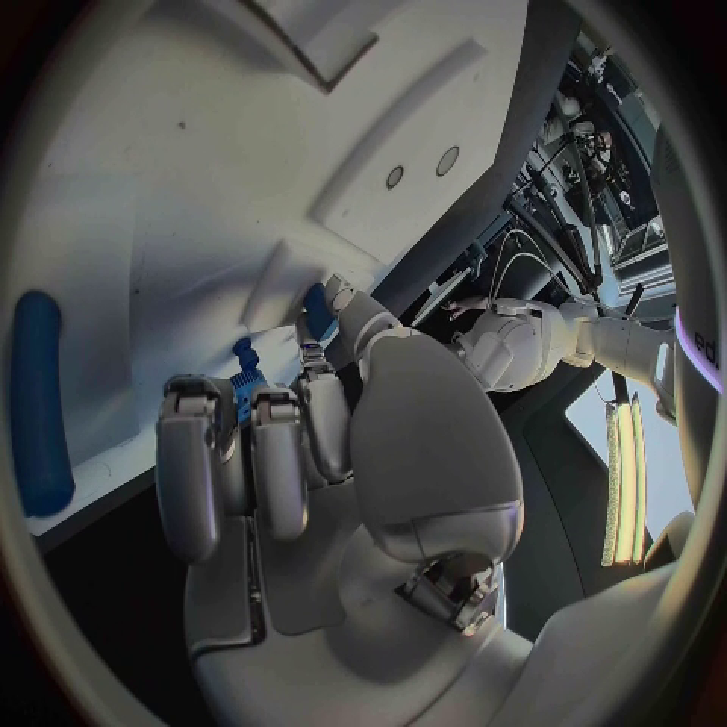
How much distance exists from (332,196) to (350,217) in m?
0.018

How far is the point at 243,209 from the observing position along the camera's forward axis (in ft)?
0.195

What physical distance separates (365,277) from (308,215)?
0.326ft

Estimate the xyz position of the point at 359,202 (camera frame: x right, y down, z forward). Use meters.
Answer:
(0.001, -0.065, 0.092)

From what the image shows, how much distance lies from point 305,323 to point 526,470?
2387mm

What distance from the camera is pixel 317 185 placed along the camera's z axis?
2.94 inches

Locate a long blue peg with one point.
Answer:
(37,400)

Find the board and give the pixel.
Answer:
(182, 199)

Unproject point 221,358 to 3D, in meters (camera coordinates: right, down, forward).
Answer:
(-0.090, -0.003, 0.119)

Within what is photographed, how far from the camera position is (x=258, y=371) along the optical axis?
0.168 meters

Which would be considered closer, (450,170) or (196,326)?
(196,326)

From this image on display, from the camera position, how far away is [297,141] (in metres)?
0.053

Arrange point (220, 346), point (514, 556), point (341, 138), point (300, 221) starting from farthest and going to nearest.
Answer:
point (514, 556) → point (220, 346) → point (300, 221) → point (341, 138)

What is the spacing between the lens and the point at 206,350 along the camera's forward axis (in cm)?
10.0

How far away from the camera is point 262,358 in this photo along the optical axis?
16.8 cm

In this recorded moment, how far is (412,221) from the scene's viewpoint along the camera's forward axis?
0.489 feet

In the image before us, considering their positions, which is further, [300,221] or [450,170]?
[450,170]

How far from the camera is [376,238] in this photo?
0.131 meters

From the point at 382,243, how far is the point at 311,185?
3.16 inches
